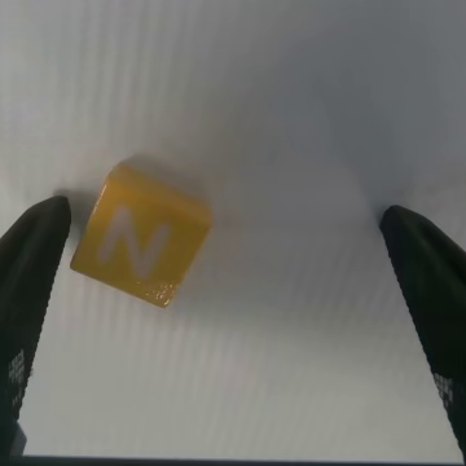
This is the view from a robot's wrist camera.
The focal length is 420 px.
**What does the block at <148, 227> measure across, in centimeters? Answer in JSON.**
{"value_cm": 2.8}

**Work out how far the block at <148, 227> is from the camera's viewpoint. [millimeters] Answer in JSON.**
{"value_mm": 105}

